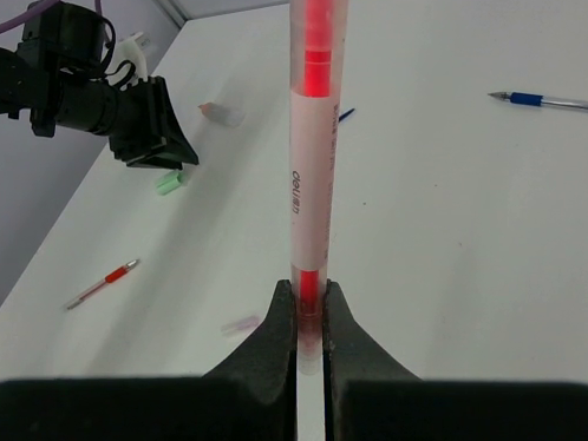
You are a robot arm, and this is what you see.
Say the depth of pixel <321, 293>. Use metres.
0.125

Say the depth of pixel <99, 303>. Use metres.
0.608

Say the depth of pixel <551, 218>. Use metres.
0.374

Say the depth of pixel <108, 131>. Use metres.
0.537

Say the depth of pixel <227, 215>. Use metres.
0.573

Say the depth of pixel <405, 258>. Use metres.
0.423

